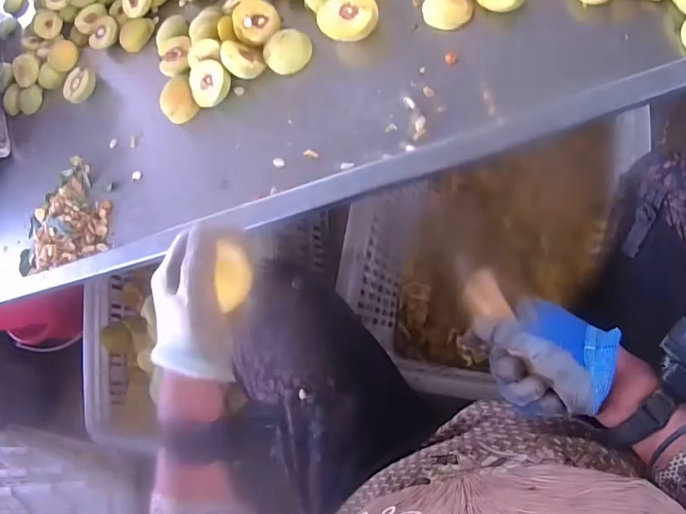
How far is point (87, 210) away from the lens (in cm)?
63.7

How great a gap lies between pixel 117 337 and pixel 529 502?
72.5 centimetres

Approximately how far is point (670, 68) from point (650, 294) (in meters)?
0.21

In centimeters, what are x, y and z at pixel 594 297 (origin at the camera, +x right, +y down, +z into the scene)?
(21.5, 4.1, 39.9)

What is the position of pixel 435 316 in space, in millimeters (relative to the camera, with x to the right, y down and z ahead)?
(147, 97, 803)

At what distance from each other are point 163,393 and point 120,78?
0.53 meters

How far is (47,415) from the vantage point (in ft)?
2.83

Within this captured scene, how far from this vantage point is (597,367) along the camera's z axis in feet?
1.09

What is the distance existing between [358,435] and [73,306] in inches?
28.52

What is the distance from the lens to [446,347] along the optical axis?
2.566ft

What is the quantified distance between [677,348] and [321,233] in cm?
69.1

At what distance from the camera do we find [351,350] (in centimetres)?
50.2

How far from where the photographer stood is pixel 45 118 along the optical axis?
2.473 ft

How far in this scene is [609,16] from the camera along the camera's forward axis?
457mm

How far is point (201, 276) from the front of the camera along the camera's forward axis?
0.37 meters

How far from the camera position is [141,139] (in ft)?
2.12

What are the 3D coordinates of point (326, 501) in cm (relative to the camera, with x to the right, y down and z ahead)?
(-1.3, 24.2, 46.0)

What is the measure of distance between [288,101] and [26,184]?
0.49 metres
